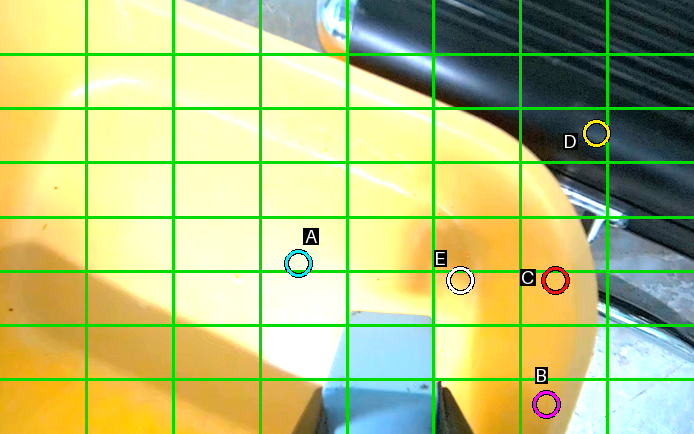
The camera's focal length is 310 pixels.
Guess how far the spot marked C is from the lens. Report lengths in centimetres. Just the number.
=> 8.1
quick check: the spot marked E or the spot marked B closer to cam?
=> spot marked B
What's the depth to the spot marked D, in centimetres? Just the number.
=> 7.5
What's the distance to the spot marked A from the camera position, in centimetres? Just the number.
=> 14.7
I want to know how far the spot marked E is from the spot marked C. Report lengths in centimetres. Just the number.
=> 5.4
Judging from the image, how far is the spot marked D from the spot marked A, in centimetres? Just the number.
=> 12.0
